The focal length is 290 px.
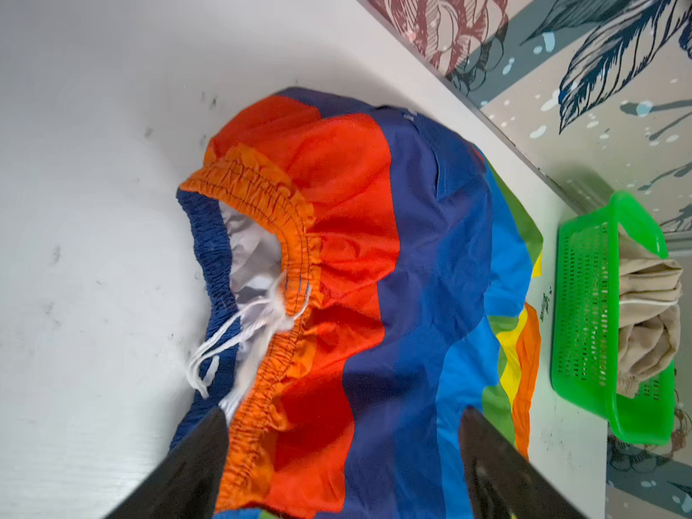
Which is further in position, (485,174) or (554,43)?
(554,43)

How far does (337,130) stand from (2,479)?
29.3 cm

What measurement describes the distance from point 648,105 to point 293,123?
0.56 metres

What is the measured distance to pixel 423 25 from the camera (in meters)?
0.41

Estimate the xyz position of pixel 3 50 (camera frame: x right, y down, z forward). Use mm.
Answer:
(-233, -133, 192)

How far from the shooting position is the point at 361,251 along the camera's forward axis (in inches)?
8.52

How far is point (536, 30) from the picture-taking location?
1.263 feet

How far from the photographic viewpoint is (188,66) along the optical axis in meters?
0.25

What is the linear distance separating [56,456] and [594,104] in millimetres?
730

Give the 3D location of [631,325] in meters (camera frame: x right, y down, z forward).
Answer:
(0.510, 0.110, 0.533)

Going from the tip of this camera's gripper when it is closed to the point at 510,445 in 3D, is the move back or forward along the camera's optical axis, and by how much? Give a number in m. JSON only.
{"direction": "back", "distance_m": 0.018}

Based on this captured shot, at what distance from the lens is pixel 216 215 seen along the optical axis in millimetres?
210

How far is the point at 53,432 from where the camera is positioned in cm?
19.4

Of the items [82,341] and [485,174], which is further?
[485,174]

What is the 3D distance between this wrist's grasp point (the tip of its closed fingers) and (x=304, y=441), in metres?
0.14

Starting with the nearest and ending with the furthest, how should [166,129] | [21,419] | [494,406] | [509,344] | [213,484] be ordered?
[213,484] < [21,419] < [166,129] < [494,406] < [509,344]

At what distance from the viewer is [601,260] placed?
484 mm

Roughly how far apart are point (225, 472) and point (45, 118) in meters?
0.26

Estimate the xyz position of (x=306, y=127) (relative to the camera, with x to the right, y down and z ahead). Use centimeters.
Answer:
(-2.6, -8.1, 18.9)

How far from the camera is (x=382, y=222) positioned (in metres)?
0.22

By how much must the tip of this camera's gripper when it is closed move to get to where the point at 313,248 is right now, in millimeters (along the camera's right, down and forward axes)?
(-21, -56, 110)

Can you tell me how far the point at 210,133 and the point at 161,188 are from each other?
0.06 meters

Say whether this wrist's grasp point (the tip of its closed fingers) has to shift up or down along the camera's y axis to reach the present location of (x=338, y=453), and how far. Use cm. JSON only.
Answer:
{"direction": "down", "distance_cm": 8.3}

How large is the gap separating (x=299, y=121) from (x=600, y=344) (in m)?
0.54

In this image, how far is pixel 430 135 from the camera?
216 mm

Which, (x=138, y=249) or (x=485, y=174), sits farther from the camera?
(x=485, y=174)

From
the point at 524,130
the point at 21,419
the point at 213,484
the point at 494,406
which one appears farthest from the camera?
the point at 524,130
